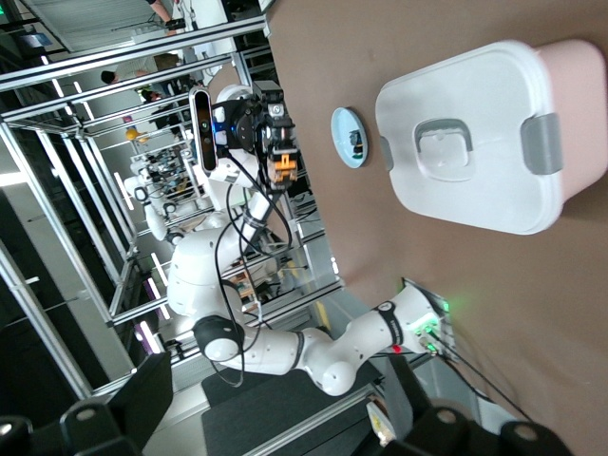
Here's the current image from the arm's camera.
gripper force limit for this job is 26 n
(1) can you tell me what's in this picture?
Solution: a sideways view of a white robot arm beside a brown tabletop that holds a lidded storage box and a small round blue and white object, with metal frames and more robot gear in the background.
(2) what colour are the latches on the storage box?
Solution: they're grey.
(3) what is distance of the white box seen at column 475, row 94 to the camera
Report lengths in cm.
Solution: Somewhere near 46 centimetres.
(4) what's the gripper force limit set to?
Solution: it's set to 26 n.
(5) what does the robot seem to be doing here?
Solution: probably handling items on a table
